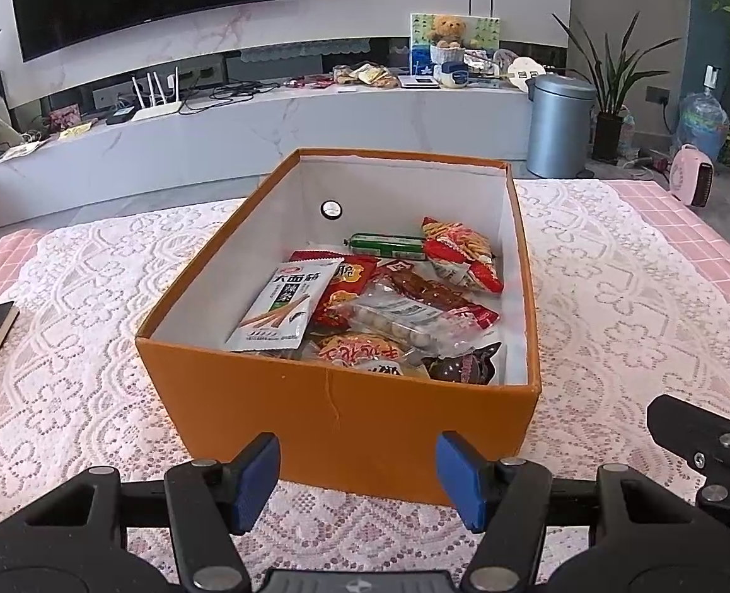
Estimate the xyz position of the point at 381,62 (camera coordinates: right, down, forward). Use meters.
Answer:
(0.076, -1.030, 1.890)

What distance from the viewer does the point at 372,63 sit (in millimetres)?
1874

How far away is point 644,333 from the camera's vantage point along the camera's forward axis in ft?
1.314

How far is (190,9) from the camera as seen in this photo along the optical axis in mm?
1498

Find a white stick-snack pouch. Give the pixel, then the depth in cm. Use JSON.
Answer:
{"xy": [283, 307], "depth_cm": 37.0}

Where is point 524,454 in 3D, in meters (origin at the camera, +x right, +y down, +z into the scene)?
(0.113, 0.110, 0.307)

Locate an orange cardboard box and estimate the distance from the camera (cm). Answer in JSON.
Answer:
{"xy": [356, 420], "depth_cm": 23.9}

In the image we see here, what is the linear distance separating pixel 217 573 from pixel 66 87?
2.282 m

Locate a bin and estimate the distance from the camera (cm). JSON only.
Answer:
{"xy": [558, 124], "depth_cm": 161.4}

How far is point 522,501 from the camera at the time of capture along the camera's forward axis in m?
0.081

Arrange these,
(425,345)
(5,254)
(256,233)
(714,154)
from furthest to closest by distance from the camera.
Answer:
(714,154) > (5,254) > (256,233) > (425,345)

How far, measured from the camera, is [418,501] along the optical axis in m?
0.278

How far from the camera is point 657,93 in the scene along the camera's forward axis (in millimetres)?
2029

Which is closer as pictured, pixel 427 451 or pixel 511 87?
pixel 427 451

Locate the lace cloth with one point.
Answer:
(640, 313)

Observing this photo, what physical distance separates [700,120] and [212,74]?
2.378m

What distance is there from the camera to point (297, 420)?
24.8 cm

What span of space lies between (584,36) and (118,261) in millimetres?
2227

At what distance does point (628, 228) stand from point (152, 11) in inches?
71.20

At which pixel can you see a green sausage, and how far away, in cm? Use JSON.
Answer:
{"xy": [384, 244], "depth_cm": 48.7}

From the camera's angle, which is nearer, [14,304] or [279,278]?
[279,278]

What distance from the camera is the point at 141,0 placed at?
4.689 feet
